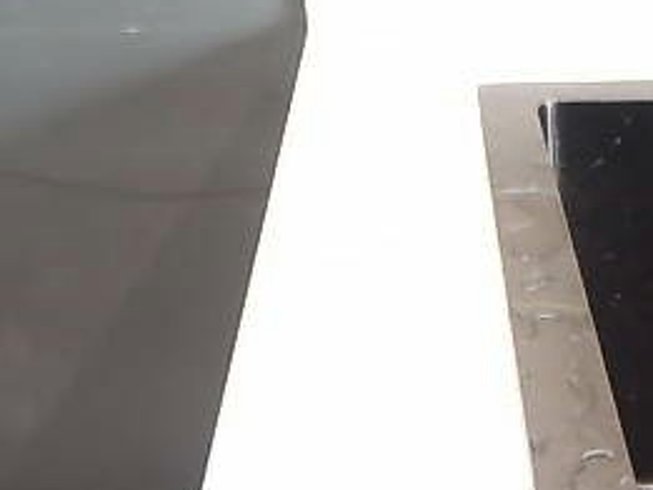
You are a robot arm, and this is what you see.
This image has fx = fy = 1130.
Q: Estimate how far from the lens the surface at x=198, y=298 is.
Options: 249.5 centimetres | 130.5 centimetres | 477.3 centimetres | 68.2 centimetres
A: 68.2 centimetres
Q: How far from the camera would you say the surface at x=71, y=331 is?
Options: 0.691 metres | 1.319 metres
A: 0.691 metres
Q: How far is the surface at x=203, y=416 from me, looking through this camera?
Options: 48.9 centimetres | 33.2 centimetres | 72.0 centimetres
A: 72.0 centimetres
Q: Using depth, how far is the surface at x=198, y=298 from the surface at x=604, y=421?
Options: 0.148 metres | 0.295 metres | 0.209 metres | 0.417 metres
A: 0.417 metres
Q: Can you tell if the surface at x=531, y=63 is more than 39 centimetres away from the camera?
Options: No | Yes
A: Yes
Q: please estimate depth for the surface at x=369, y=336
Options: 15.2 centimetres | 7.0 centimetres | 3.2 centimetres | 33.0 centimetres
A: 33.0 centimetres
